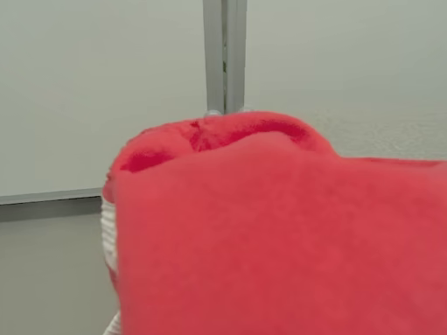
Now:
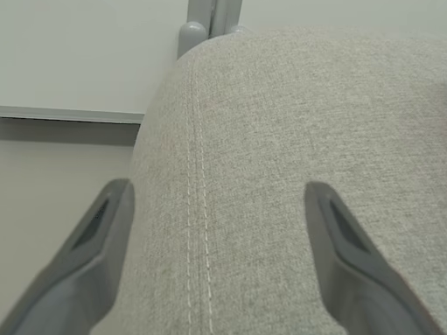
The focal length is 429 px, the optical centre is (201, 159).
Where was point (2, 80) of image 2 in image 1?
[80, 170]
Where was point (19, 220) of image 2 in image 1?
[105, 271]
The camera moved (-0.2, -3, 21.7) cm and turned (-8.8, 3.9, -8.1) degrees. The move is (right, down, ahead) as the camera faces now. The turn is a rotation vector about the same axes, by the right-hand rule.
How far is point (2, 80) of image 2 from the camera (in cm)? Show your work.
Match in image 1: (80, 170)
Lens distortion: small
Corrected for the turn = (80, 170) rotated by (8.8, -3.9, 8.1) degrees = (51, 84)
Shift in x = 51 - 2 = 49 px
Pixels from centre = 51 - 201 = -150 px
Depth = (focal length · move right - pixels from centre · move ahead) / shift = (429 · (-0.2) - (-150) · 21.7) / 49 = (-85.8 - (-3255)) / 49 = 3169.2 / 49 = 64.7 cm
